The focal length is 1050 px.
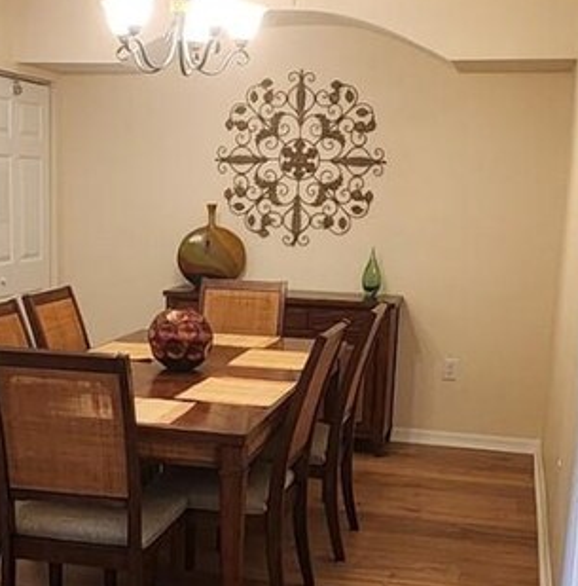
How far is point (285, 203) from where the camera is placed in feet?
18.7

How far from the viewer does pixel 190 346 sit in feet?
11.6

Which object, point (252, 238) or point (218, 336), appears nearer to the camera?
point (218, 336)

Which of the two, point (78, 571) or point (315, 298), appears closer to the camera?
point (78, 571)

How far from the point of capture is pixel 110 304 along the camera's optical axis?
235 inches

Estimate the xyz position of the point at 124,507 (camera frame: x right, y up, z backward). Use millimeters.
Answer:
(-440, -572, -2737)

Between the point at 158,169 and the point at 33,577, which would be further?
the point at 158,169

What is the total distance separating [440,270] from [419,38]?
1218 millimetres

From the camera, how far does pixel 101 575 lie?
352 cm

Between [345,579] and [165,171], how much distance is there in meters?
2.90

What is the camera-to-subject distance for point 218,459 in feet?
9.05

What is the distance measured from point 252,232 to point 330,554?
2335 mm

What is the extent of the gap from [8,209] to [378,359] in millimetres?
2068

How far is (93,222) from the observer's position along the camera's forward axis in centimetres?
592

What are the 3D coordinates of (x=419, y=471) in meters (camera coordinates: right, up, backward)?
(0.63, -0.86, -5.07)

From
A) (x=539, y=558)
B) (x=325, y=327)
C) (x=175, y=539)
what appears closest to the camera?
(x=175, y=539)

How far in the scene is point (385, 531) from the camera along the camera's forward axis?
4.14 metres

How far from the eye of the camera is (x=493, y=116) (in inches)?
214

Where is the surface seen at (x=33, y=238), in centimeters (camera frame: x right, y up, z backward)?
(-141, 30, -571)

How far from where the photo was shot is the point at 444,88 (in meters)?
5.47

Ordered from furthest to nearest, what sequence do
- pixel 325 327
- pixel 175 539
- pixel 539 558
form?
pixel 325 327, pixel 539 558, pixel 175 539

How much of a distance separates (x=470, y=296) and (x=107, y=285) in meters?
2.02

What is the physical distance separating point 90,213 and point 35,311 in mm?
2131
